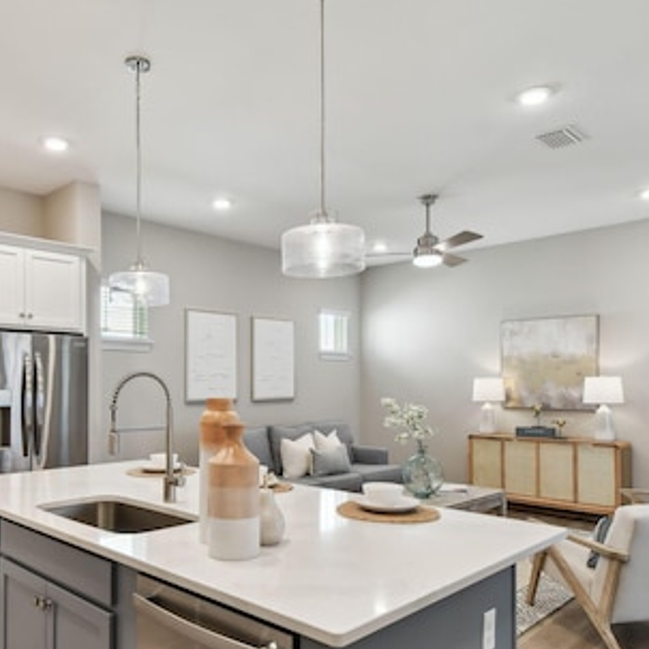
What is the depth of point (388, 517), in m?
2.129
